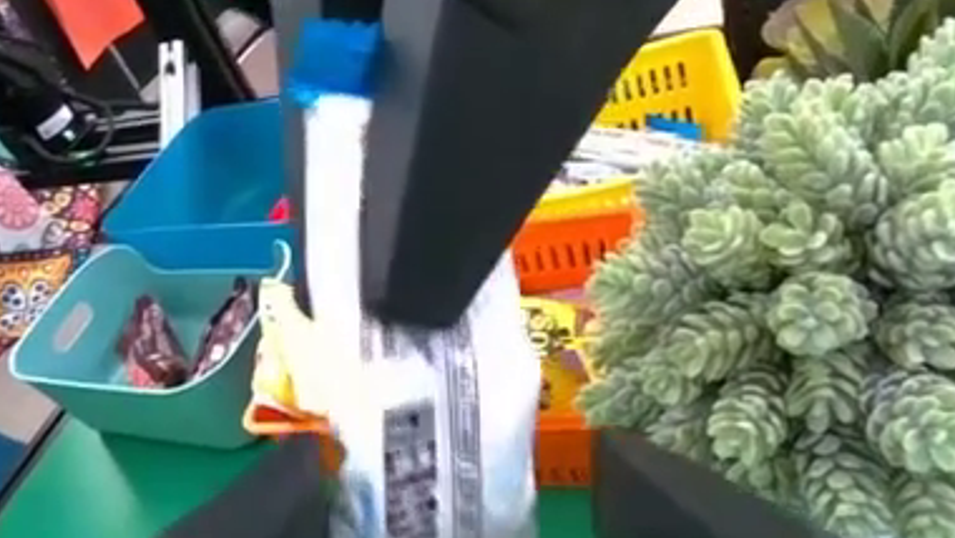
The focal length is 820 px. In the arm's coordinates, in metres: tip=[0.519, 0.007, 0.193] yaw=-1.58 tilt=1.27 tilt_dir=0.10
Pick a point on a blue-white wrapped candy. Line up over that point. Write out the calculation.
Blue-white wrapped candy: at (418, 514)
Where the gripper would land: (454, 472)
Error right in the image ~ -0.004 m
Error up in the image ~ -0.009 m
Image right, in the arm's axes = (cos(yaw), sin(yaw)) = (cos(-1.58), sin(-1.58)) = (-0.009, -1.000)
Image up, in the arm's axes = (-sin(yaw), cos(yaw)) = (1.000, -0.009)
Move = error right * image right + error up * image up = -0.004 * (-0.009, -1.000) + (-0.009) * (1.000, -0.009) = (-0.009, 0.004) m
Target = tip + move = (0.519, 0.007) + (-0.009, 0.004) = (0.510, 0.011) m
Length of the move = sqrt((-0.009)**2 + 0.004**2) = 0.010 m
Lined up before the move (within 0.02 m)? 0.010 < 0.02, so yes
